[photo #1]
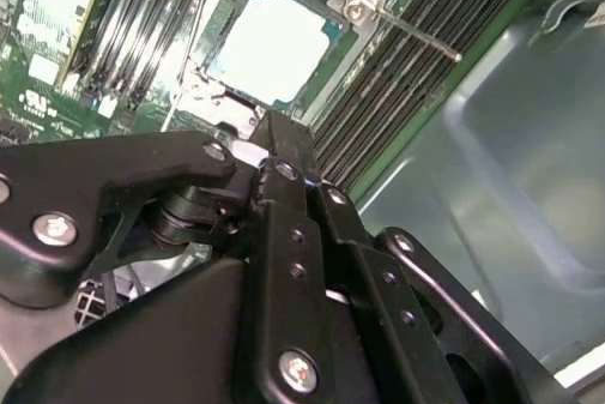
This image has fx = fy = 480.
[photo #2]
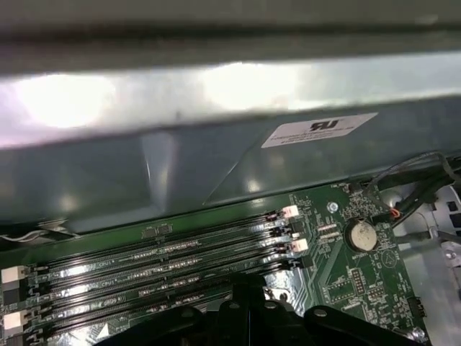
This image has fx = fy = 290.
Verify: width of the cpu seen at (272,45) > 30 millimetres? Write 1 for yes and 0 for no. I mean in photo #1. 1
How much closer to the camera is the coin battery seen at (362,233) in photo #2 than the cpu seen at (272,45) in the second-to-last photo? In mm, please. 30 millimetres
